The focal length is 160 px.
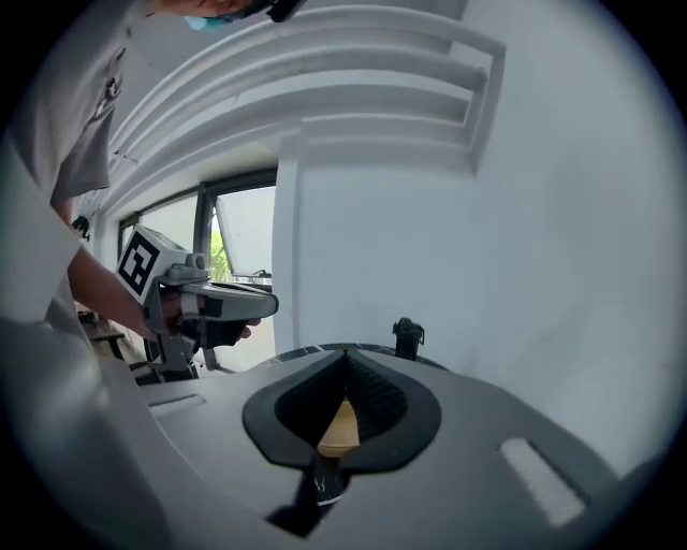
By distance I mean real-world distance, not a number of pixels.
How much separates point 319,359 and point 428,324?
80.2cm

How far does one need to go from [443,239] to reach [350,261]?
18.56 inches

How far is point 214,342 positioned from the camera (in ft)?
0.504

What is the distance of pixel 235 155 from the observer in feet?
2.575

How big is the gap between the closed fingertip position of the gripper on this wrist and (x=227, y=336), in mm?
155

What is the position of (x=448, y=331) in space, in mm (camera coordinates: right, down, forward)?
(529, 313, 723)

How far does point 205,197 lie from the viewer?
104.0 cm

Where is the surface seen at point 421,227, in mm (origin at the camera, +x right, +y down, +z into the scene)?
(363, -208, 718)

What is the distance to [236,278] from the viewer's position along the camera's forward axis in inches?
55.09

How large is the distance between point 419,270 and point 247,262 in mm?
1398

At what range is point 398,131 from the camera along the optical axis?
697 millimetres

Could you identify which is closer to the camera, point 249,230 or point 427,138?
point 427,138

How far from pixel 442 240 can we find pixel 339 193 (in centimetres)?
55.0

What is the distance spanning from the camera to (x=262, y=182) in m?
1.006

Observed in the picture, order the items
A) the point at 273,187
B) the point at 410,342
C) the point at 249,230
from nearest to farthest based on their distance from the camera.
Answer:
the point at 410,342 < the point at 273,187 < the point at 249,230

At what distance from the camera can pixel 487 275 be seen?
673 mm

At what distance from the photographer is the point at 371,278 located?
752mm

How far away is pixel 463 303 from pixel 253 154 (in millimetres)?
1495

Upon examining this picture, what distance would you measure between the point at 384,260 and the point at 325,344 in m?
0.506

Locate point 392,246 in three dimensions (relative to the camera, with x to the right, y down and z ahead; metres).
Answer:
(0.220, -0.113, 0.735)

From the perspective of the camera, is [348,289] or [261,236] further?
[261,236]

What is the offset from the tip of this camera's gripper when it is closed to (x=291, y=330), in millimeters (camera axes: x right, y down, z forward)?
(-262, 244, 647)

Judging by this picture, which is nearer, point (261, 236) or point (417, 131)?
point (417, 131)

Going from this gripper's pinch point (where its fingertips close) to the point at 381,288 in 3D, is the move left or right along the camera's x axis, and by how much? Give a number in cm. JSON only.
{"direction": "right", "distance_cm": 17.8}

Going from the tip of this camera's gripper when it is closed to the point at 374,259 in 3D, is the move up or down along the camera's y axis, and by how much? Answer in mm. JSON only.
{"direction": "up", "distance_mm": 106}

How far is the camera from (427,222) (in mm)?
714

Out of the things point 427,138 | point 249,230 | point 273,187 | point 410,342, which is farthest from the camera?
point 249,230
